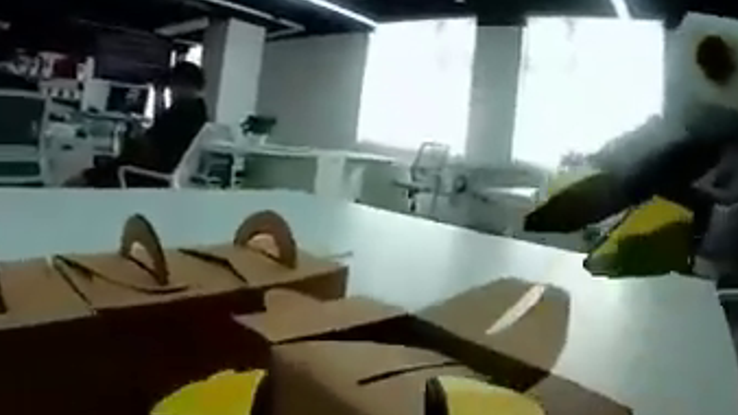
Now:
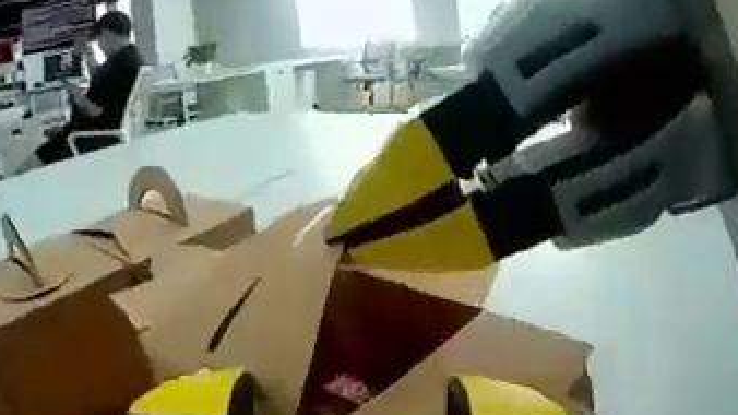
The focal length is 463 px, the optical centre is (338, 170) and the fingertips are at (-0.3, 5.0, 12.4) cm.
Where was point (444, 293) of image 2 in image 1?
[516, 354]
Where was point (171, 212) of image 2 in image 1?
[281, 256]
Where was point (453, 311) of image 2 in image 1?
[524, 371]
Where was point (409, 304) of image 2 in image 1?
[491, 362]
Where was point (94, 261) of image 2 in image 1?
[215, 277]
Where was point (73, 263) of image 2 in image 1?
[193, 274]
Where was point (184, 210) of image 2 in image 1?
[295, 257]
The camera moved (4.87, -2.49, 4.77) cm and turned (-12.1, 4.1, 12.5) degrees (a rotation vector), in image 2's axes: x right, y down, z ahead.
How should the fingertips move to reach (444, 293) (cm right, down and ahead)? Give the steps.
In image 1: (516, 354)
Lens distortion: too large to triangulate
Depth ≈ 18.7 cm
Right of the camera ≈ 4.5 cm
Down from the camera ≈ 5.2 cm
Offset = (right, down, depth) - fingertips = (4.5, 5.2, 18.7) - (-0.3, 5.0, 12.4) = (4.8, 0.2, 6.3) cm
Would the fingertips close on that exact spot? no
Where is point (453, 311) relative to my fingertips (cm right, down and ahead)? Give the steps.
In image 1: (524, 371)
Lens distortion: too large to triangulate
Depth ≈ 18.4 cm
Right of the camera ≈ 4.8 cm
Down from the camera ≈ 5.9 cm
Offset = (right, down, depth) - fingertips = (4.8, 5.9, 18.4) - (-0.3, 5.0, 12.4) = (5.1, 0.9, 6.0) cm
Would the fingertips close on that exact spot? no
